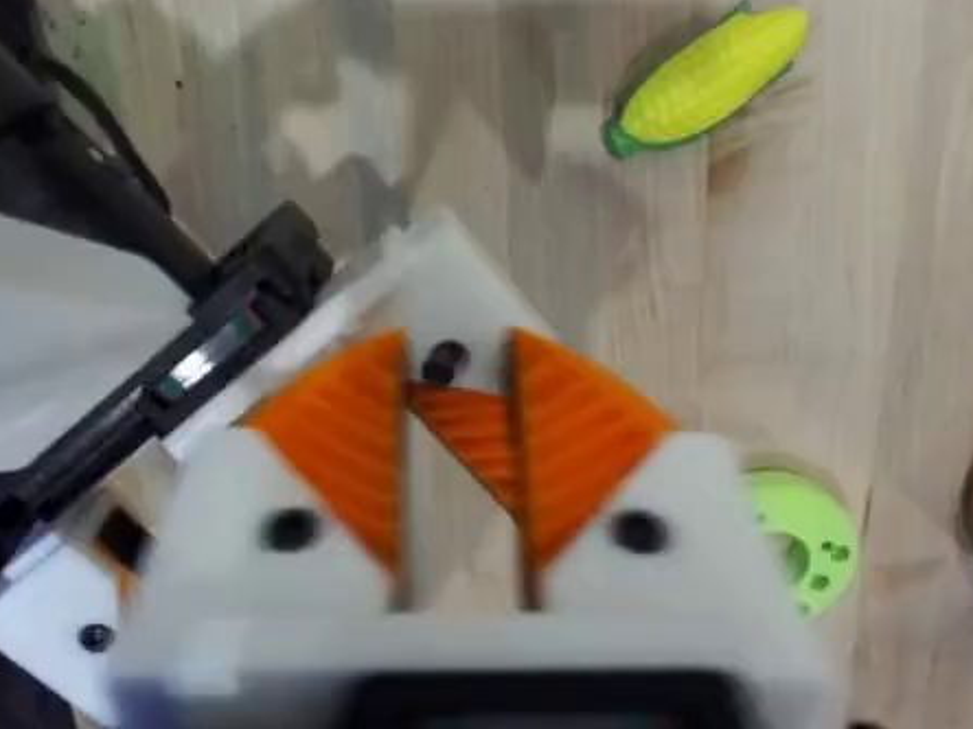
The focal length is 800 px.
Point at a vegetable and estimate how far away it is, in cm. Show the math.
Pixel: (713, 75)
Edges: (607, 147), (805, 13)
Size in pixels = sqrt((805 - 607)^2 + (147 - 13)^2) = 239 px
True size ≈ 9.4 cm
Depth = focal length * true size / size in pixels = 800 * 9.4 / 239 = 31.5 cm
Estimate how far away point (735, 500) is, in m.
0.13
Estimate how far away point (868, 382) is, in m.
0.40
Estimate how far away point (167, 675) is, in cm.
10.0
